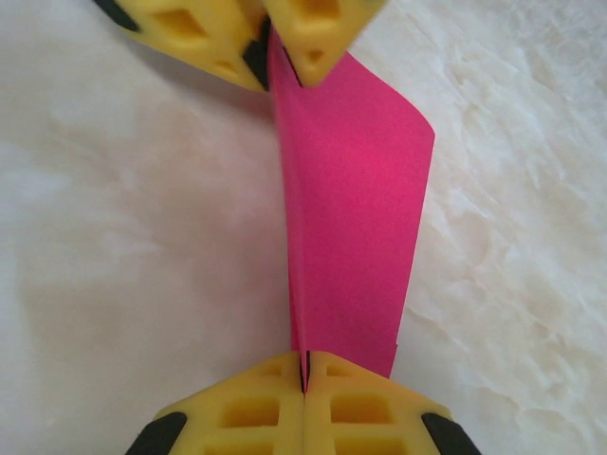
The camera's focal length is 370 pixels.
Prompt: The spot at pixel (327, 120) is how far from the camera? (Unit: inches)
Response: 5.9 in.

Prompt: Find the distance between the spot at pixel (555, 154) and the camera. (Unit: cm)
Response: 21.6 cm.

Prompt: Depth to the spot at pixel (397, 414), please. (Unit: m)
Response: 0.063 m.

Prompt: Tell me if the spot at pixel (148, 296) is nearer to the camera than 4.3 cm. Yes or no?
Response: No.

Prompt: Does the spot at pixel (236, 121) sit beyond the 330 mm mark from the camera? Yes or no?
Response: No.

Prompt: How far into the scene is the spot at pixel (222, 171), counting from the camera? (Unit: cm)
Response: 12.6 cm.

